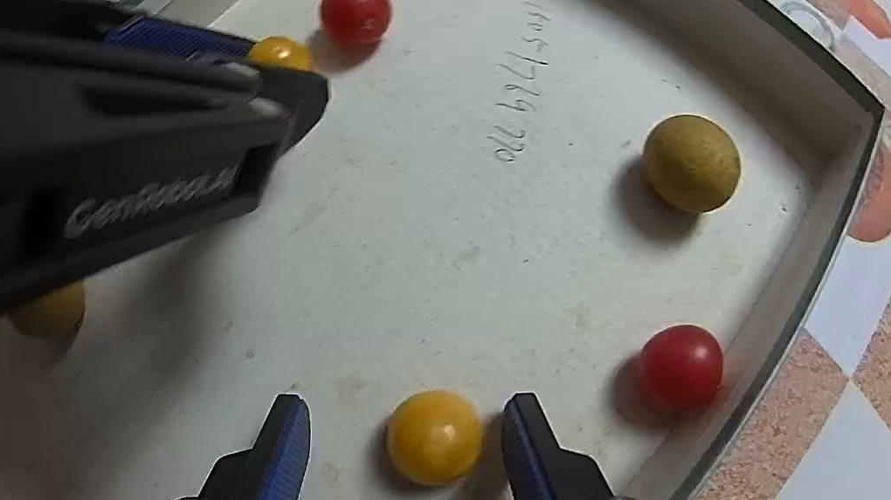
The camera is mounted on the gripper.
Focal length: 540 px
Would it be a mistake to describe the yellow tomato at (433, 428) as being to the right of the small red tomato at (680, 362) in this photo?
yes
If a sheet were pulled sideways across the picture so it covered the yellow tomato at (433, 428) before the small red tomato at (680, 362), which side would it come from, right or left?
left
